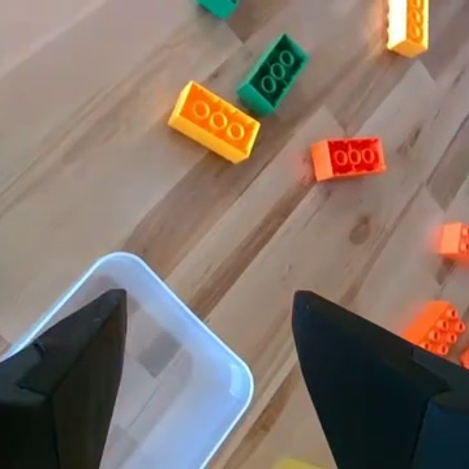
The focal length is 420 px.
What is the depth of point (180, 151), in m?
0.333
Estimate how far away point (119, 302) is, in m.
0.097
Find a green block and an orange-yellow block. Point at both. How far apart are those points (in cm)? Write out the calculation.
Green block: at (272, 76), depth ≈ 34.6 cm
Orange-yellow block: at (206, 117), depth ≈ 32.1 cm
Offset across the image ≈ 7.0 cm
Depth offset = 34.6 - 32.1 = 2.5 cm
Total distance = sqrt(offset across the image^2 + depth offset^2) = sqrt(7.0^2 + 2.5^2) = 7.4 cm
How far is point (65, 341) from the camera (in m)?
0.075
